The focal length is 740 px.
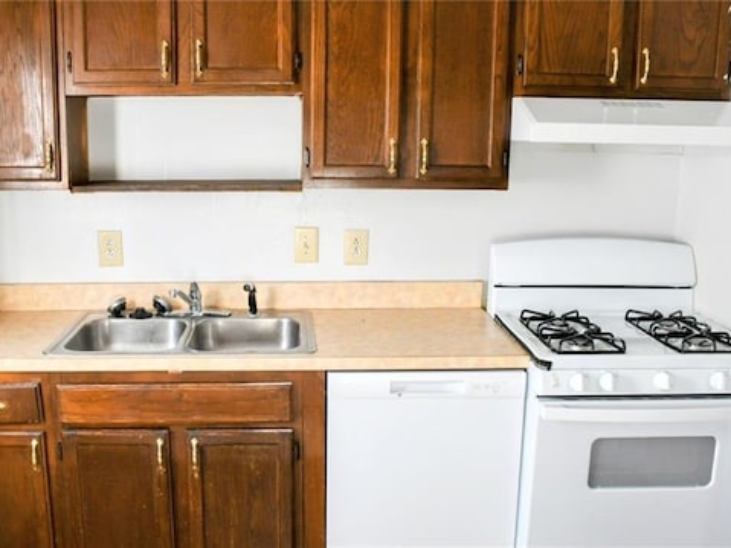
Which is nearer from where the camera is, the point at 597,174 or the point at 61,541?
the point at 61,541

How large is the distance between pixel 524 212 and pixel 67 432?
1.66 meters

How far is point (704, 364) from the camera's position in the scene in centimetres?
212

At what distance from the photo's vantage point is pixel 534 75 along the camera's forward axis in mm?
2251

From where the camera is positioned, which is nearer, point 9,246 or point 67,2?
point 67,2

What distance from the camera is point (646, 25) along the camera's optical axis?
7.47ft

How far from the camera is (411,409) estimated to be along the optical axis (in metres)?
2.13

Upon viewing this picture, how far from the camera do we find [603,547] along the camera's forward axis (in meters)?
2.18

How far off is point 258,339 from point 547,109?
1.18 metres

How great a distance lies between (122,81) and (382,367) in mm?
1133

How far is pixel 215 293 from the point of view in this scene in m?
2.58

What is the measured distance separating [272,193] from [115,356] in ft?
2.68

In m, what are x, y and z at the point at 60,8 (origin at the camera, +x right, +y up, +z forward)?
(-0.89, 0.78, 2.12)

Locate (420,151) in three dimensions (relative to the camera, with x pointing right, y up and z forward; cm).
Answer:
(17, 37, 226)

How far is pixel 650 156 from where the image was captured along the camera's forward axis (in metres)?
2.67

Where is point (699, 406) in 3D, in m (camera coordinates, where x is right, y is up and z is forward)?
(0.91, -0.36, 2.09)

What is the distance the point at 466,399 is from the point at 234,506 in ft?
2.43

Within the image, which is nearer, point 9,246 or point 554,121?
point 554,121

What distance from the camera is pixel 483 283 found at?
2.67 meters

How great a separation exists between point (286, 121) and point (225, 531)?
52.4 inches

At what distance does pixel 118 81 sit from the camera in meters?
2.16
